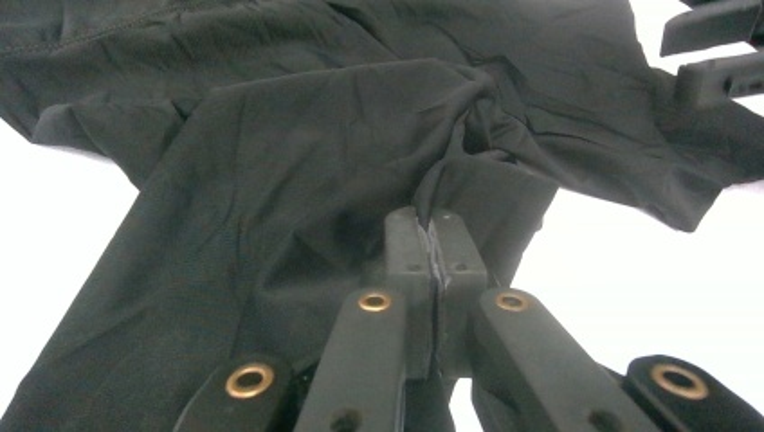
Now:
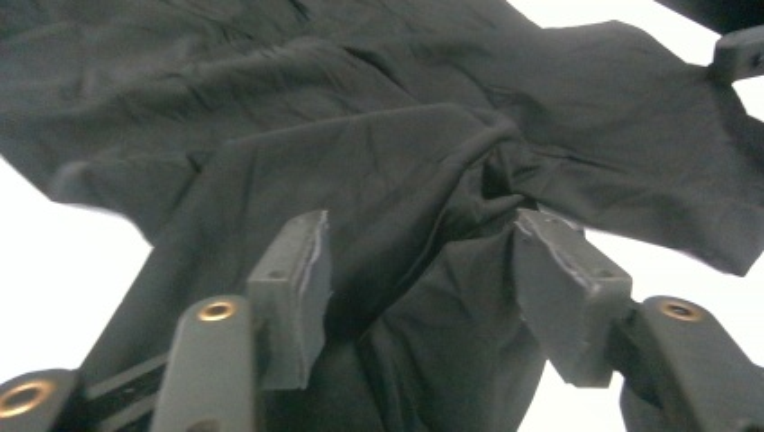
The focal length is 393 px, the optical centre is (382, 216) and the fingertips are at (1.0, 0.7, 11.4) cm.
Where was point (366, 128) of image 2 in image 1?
[352, 79]
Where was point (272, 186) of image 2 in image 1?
[261, 132]
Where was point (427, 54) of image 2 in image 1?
[410, 14]
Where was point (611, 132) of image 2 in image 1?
[579, 99]
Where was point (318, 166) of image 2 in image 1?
[305, 114]
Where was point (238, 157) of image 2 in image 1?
[227, 102]
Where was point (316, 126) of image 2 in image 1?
[302, 77]
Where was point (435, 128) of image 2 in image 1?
[419, 81]
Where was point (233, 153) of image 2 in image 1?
[222, 99]
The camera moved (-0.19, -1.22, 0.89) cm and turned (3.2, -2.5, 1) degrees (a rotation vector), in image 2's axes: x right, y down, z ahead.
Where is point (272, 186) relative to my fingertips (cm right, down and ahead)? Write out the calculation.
In image 1: (261, 132)
Lens distortion: small
Corrected for the turn = (261, 132) rotated by (-3.2, 2.5, -1) degrees = (279, 158)
Shift in y = 158 − 186 = -28 px
Pixels from centre = 158 − 216 = -58 px
Depth = (focal length × move down − pixels from centre × move ahead) ÷ shift = (393 × (-1.22) − (-58) × 0.89) ÷ (-28) = (-479.46 − (-51.62)) ÷ (-28) = -427.84 ÷ (-28) = 15.3 cm
Right of the camera = (x − centre x) × depth ÷ focal length = (272 − 382) × 15.3 ÷ 393 = -4.3 cm
Down from the camera = (y − centre y) × depth ÷ focal length = (186 − 216) × 15.3 ÷ 393 = -1.2 cm
From the fingertips = (right, down, depth) − fingertips = (-4.3, -1.2, 15.3) − (1.0, 0.7, 11.4) = (-5.3, -1.9, 3.9) cm
Would the fingertips close on that exact spot? no
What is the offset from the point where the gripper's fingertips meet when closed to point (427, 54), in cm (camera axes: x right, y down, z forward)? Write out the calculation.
In image 1: (410, 14)
Lens distortion: small, but the shift is too small to rely on once the turn is undone
Estimated depth ≈ 22.7 cm
Right of the camera = (x − centre x) × depth ÷ focal length = (427 − 382) × 22.7 ÷ 393 = 2.6 cm
Down from the camera = (y − centre y) × depth ÷ focal length = (54 − 216) × 22.7 ÷ 393 = -9.4 cm
From the fingertips = (right, down, depth) − fingertips = (2.6, -9.4, 22.7) − (1.0, 0.7, 11.4) = (1.6, -10.1, 11.3) cm
Would the fingertips close on that exact spot? no
